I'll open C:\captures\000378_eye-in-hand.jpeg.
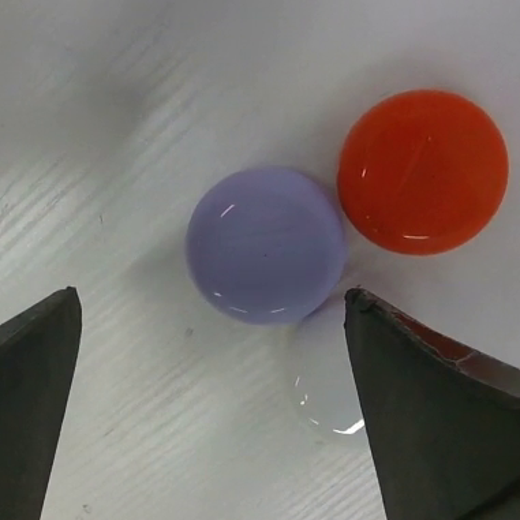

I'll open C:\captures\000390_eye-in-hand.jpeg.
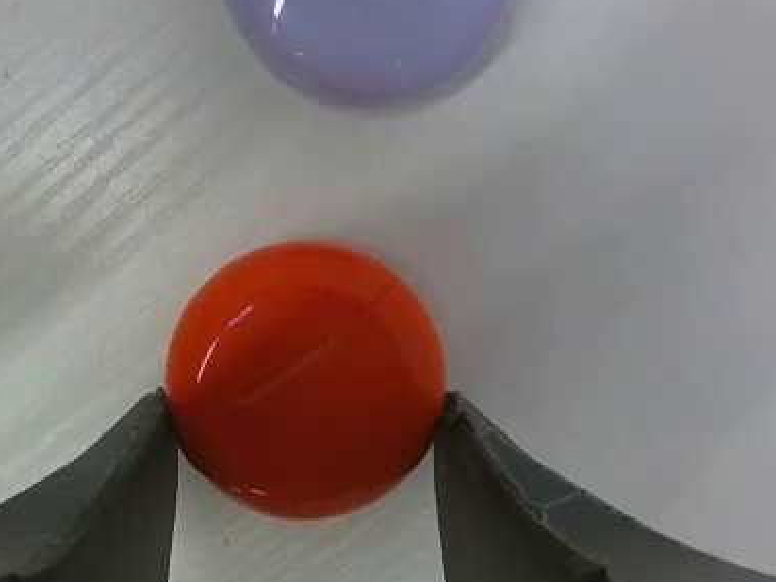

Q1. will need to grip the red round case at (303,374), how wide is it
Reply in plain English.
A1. The width of the red round case at (303,374) is 0.046 metres.

